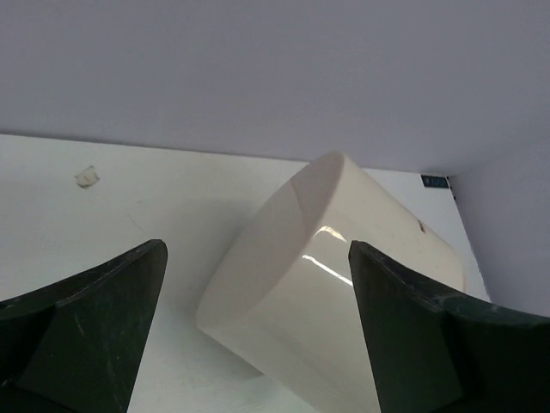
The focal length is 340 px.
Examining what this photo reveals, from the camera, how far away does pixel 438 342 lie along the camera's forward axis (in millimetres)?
71

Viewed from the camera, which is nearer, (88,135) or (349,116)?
(88,135)

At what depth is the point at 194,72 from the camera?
35.5cm

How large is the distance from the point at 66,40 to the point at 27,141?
0.556 feet

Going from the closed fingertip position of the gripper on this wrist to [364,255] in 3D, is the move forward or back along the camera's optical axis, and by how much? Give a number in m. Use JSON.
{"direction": "back", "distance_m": 0.022}

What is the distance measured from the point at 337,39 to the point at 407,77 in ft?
0.46

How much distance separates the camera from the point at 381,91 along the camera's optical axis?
17.87 inches

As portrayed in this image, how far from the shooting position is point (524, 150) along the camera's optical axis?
77.9 centimetres

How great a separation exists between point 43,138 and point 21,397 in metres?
0.43

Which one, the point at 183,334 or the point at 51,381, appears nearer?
the point at 51,381

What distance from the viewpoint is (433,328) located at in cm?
7.3

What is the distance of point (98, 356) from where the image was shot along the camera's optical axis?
0.09m

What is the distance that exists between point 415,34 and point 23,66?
1.280 feet

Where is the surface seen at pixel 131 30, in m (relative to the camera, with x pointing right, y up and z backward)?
(-0.118, 0.155, -0.290)

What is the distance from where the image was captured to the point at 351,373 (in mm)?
267

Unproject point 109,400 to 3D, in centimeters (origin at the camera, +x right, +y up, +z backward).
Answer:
(-4.7, -5.7, -10.0)

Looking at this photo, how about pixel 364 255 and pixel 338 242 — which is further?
pixel 338 242

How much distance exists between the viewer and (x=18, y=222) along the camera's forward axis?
36.6 cm

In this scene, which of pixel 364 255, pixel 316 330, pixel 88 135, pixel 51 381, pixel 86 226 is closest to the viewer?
pixel 51 381

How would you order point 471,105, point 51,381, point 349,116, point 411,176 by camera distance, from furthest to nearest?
1. point 411,176
2. point 471,105
3. point 349,116
4. point 51,381

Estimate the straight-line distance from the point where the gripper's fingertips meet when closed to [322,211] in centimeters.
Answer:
12.8

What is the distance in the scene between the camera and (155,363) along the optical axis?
38.9 cm

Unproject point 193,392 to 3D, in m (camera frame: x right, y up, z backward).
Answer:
(-0.089, -0.218, -0.400)

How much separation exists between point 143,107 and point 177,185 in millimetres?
121

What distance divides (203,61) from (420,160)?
56.3 centimetres

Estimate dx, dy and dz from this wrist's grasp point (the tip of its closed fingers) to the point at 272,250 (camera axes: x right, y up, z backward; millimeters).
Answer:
(9, -19, -149)

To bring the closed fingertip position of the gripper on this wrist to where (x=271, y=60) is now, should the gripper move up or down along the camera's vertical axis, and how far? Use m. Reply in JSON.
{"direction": "up", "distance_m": 0.175}
